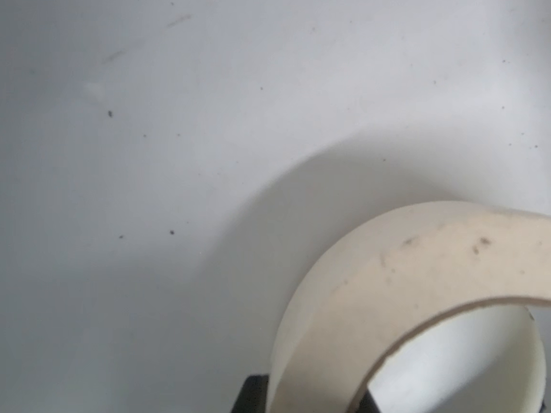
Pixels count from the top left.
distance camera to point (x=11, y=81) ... 10.0 cm
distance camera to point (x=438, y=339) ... 11.3 cm
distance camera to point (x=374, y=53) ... 10.4 cm
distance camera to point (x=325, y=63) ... 10.4 cm
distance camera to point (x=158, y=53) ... 10.2 cm
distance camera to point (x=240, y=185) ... 10.5 cm
